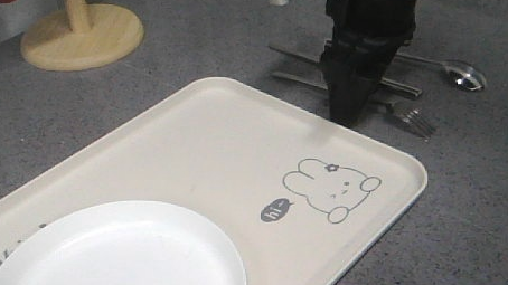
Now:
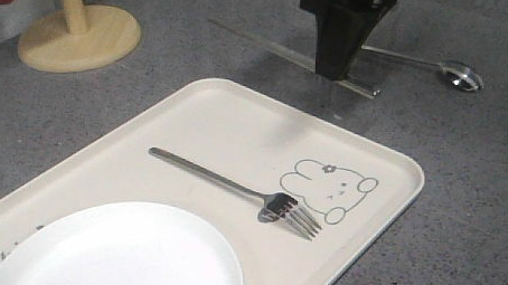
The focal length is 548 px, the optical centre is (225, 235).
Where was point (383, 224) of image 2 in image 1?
[386, 223]
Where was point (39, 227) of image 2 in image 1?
[42, 225]
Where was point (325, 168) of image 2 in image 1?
[328, 167]
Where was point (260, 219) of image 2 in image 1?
[263, 218]
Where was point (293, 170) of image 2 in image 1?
[296, 169]
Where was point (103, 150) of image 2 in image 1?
[106, 148]
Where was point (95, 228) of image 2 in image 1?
[98, 227]
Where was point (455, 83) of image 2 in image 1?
[459, 82]
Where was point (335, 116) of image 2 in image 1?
[338, 115]
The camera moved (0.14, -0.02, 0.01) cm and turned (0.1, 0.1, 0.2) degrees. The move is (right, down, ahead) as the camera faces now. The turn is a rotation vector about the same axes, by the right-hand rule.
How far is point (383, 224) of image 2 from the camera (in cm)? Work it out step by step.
In image 1: (386, 223)
Lens distortion: small
Without the rotation = (386, 223) rotated by (-0.1, -0.1, -0.2) degrees = (385, 223)
Disparity in x = 385 - 383 = 2 px, too small to triangulate
Depth ≈ 42.4 cm
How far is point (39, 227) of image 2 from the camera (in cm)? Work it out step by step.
In image 1: (42, 225)
Lens distortion: small
Without the rotation = (42, 225) rotated by (-0.1, -0.1, -0.2) degrees = (41, 227)
Disparity in x = 41 - 39 = 2 px, too small to triangulate
Depth ≈ 46.4 cm
